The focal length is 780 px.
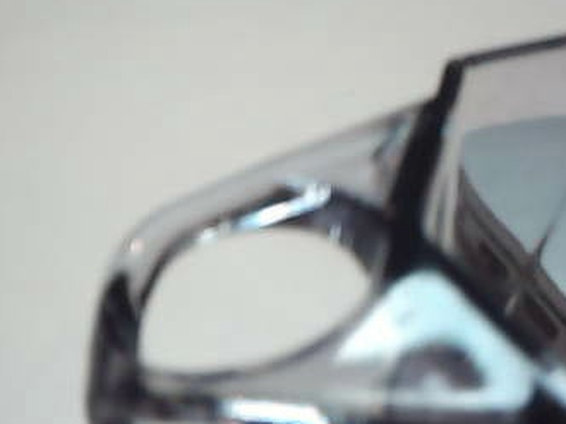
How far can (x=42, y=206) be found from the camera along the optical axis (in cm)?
22.2

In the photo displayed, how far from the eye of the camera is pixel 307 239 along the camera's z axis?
22.1 centimetres

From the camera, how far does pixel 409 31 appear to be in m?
0.333

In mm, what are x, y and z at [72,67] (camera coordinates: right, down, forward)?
(-78, -54, 286)

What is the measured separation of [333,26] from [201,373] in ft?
0.642

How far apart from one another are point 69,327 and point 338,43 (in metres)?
0.179

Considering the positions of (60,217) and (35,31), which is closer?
(60,217)

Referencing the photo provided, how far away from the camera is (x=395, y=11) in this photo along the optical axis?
13.69 inches

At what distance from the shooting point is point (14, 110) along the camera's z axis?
0.854ft

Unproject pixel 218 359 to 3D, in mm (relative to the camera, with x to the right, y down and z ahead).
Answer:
(-15, 35, 184)

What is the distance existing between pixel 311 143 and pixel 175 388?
0.110 metres

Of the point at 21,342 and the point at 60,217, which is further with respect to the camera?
the point at 60,217

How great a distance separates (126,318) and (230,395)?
35mm

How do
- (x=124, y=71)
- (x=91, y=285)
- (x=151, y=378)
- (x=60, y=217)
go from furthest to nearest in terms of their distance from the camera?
1. (x=124, y=71)
2. (x=60, y=217)
3. (x=91, y=285)
4. (x=151, y=378)

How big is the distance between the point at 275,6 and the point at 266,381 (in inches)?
8.22

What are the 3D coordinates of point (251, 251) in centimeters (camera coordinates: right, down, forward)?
(-0.9, 1.1, 21.5)

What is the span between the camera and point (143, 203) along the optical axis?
0.744ft

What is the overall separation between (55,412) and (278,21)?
211mm

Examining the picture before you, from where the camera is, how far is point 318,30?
32.8cm

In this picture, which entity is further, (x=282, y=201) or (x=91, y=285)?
(x=282, y=201)

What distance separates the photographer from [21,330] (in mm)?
185

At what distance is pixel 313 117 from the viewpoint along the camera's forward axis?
0.894 feet

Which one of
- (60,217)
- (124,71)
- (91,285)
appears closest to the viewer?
(91,285)
